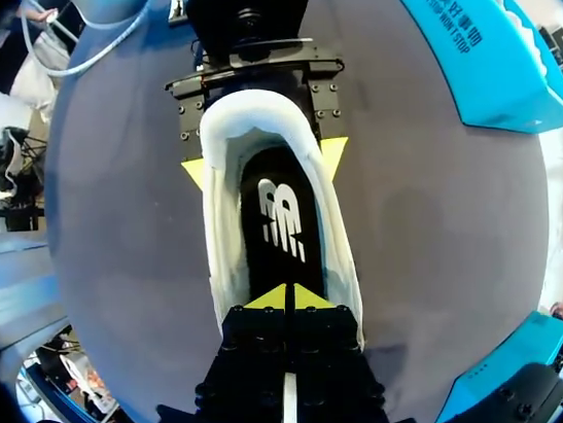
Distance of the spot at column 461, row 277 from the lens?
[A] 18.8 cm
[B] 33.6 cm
A
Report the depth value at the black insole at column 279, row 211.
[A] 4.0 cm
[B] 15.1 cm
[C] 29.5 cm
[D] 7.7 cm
B
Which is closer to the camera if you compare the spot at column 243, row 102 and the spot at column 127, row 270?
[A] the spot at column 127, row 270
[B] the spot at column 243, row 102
B
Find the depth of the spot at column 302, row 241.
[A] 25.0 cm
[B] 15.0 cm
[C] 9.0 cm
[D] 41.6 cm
B
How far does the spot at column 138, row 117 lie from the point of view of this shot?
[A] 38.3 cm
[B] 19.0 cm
B
